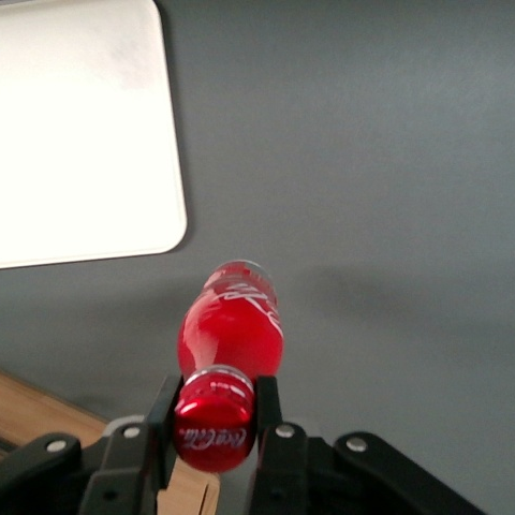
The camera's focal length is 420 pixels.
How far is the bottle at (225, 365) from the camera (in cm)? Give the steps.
Physical size ≈ 4.1 cm
Edges: (179, 363), (277, 368)
Apparent size = √((277 - 179)² + (368 - 363)²) = 98 px
Depth = focal length × physical size / apparent size = 420 × 4.1 / 98 = 17.6 cm
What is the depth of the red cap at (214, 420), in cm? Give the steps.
Physical size ≈ 3.2 cm
Edges: (214, 366), (214, 471)
Apparent size = 471 - 366 = 105 px
Depth = focal length × physical size / apparent size = 420 × 3.2 / 105 = 12.8 cm
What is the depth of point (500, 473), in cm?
47.6
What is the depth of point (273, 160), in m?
0.432
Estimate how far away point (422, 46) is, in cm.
40.4
